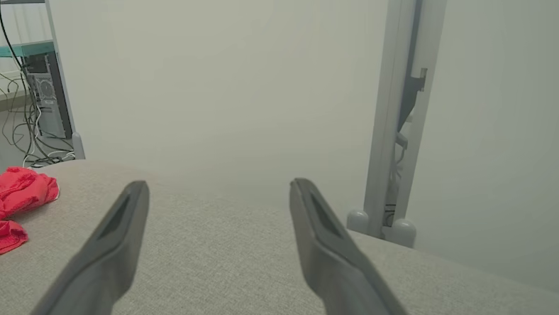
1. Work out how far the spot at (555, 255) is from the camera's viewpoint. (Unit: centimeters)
That's 54.4cm.
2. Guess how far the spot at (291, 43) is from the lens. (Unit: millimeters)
618mm, roughly.
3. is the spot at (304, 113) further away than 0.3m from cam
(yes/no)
Yes.
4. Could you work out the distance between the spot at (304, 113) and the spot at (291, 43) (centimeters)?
Straight line: 12.3cm.
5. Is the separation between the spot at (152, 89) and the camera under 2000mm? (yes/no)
Yes.
